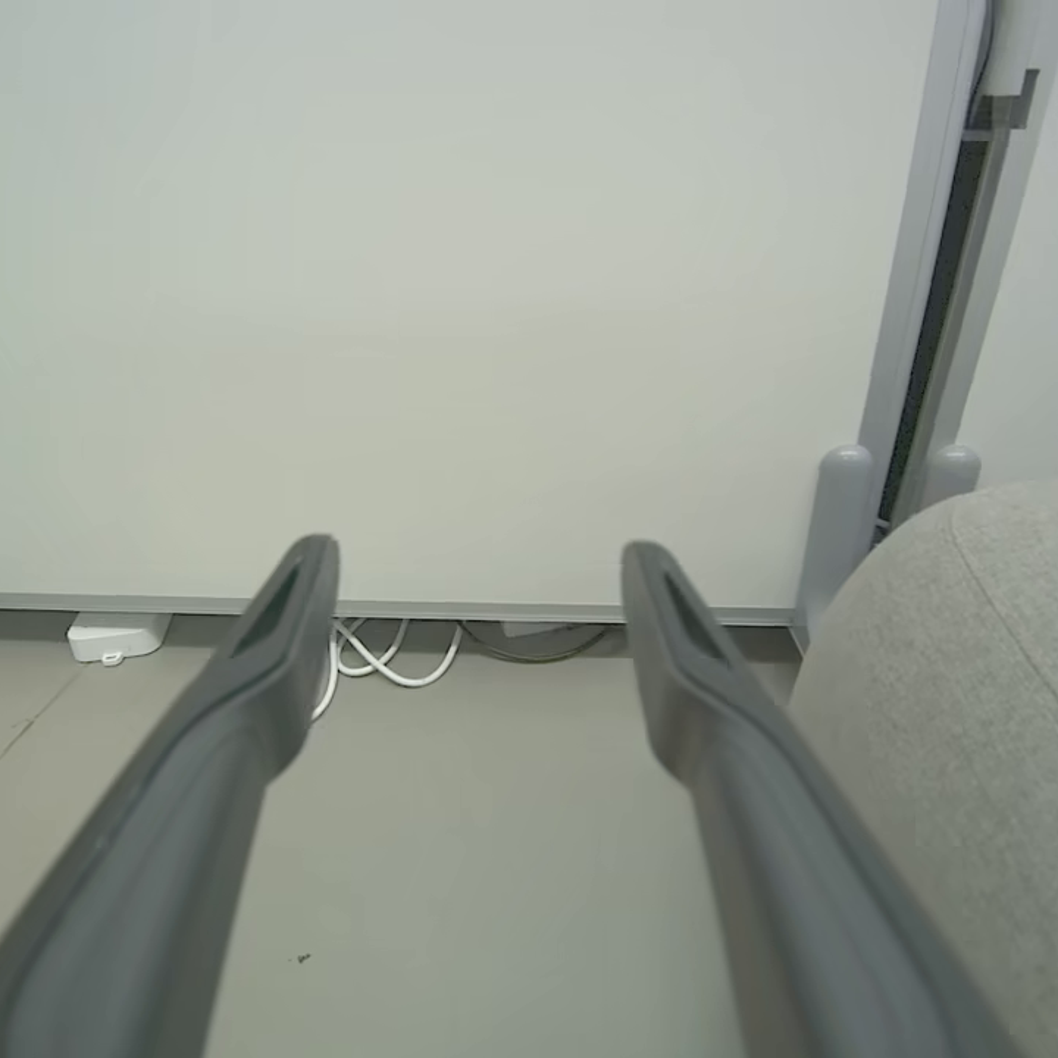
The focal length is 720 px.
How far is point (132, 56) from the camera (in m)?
0.48
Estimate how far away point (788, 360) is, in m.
0.54
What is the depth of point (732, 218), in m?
0.49
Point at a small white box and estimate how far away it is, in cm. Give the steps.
Location: (110, 637)
Opposite edges: (68, 639), (162, 639)
Apparent size = 162 − 68 = 94 px
Actual size ≈ 9.7 cm
Distance = focal length × actual size ÷ apparent size = 720 × 9.7 ÷ 94 = 74.3 cm
